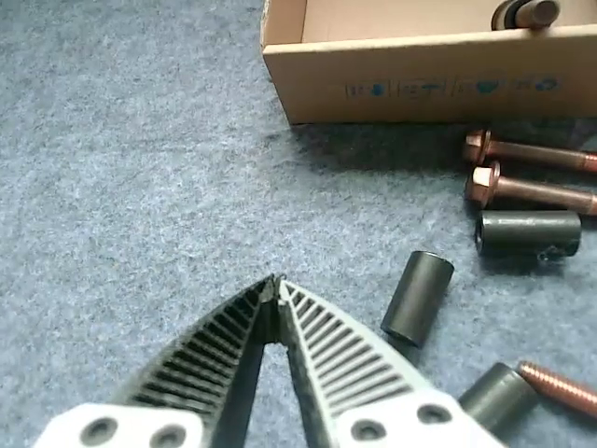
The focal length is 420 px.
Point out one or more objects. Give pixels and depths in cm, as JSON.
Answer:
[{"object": "sleeve", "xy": [528, 231], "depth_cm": 15.8}, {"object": "bolt", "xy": [563, 390], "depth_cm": 14.4}]

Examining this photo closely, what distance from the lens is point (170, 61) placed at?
0.251 metres

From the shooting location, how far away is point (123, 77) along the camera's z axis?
0.836 feet

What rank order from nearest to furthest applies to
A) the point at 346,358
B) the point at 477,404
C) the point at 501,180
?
the point at 346,358, the point at 477,404, the point at 501,180

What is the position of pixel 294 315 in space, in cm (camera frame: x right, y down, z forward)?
(-0.1, 2.3, 10.7)

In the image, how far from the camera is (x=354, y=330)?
0.099 metres

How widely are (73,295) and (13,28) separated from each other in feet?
0.706

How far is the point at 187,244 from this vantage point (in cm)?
20.4

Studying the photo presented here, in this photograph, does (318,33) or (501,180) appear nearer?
(501,180)

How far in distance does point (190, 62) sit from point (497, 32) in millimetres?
168

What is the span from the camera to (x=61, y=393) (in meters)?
0.190

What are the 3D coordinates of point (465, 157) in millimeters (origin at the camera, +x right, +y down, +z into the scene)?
(72, -29, 181)

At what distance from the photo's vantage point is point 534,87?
0.556 feet

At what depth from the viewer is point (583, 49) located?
0.148m

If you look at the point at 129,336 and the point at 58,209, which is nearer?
the point at 129,336

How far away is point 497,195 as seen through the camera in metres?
0.172

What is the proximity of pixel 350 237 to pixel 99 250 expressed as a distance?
126mm

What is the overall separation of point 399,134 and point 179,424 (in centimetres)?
16.6
